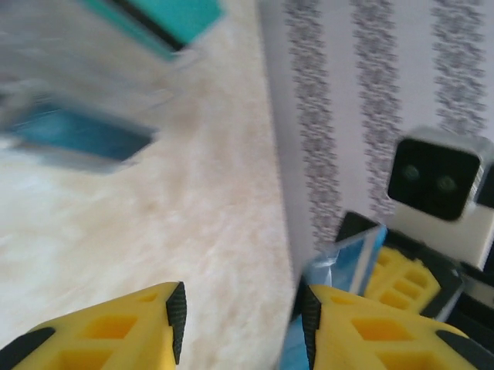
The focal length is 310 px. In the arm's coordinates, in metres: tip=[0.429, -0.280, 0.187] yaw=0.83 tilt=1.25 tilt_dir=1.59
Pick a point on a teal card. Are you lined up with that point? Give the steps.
Teal card: at (163, 18)
Where the gripper would land if lowered vertically: left of the picture
Gap right in the picture ~ 0.023 m
Gap up in the picture ~ 0.153 m
Picture right, in the arm's axes = (cos(yaw), sin(yaw)) = (cos(0.83), sin(0.83)) = (0.675, 0.738)
Picture up, in the arm's axes = (-sin(yaw), cos(yaw)) = (-0.738, 0.675)
Move = gap right * picture right + gap up * picture up = 0.023 * (0.675, 0.738) + 0.153 * (-0.738, 0.675) = (-0.097, 0.120) m
Goal = tip + move = (0.429, -0.280) + (-0.097, 0.120) = (0.332, -0.160) m
Length of the move = sqrt((-0.097)**2 + 0.120**2) = 0.154 m
Lined up (within 0.02 m)? 0.154 >= 0.02, so no
